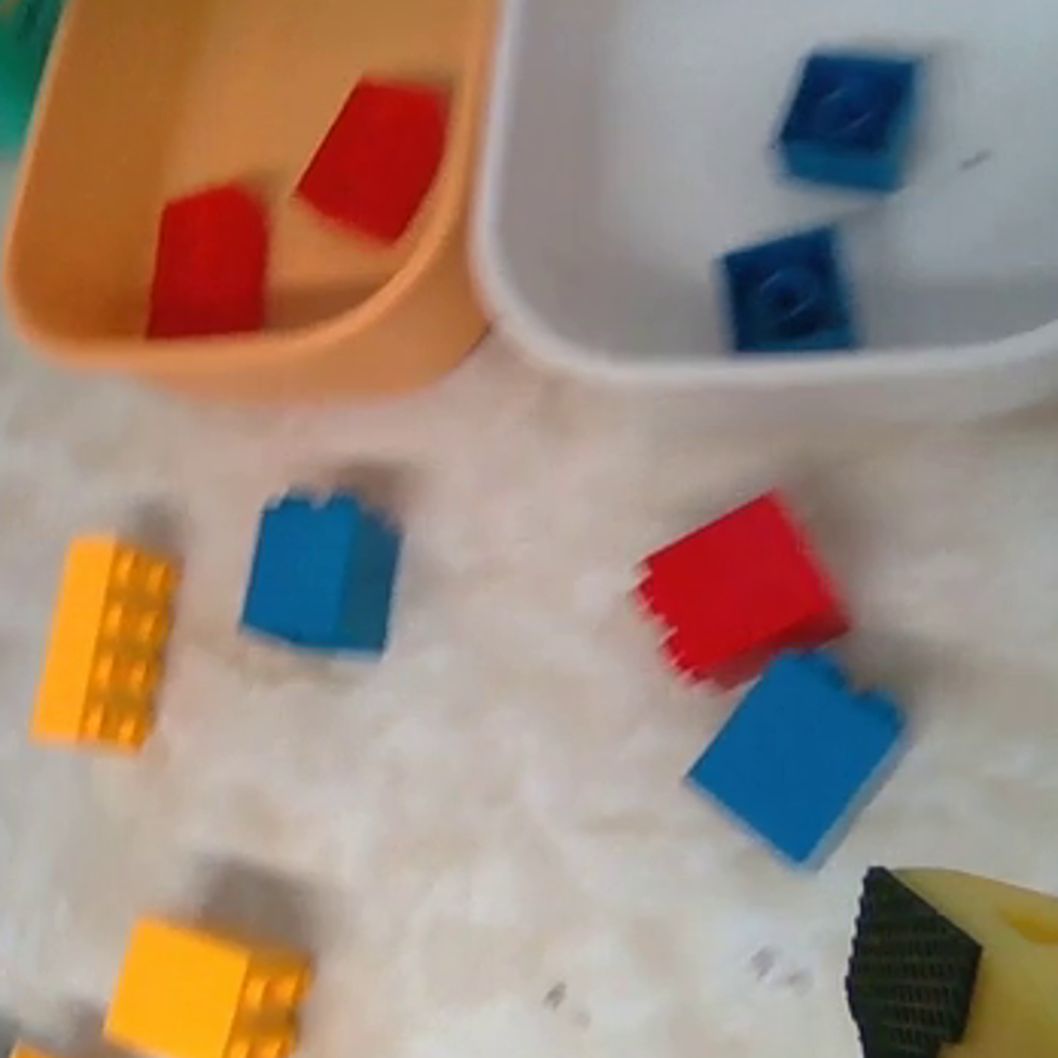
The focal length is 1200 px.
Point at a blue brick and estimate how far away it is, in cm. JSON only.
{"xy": [807, 752], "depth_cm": 26.7}
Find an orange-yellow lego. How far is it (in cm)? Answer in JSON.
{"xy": [205, 998], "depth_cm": 30.8}
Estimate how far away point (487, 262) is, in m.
0.304
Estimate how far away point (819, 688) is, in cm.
27.0
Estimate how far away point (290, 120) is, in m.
0.436
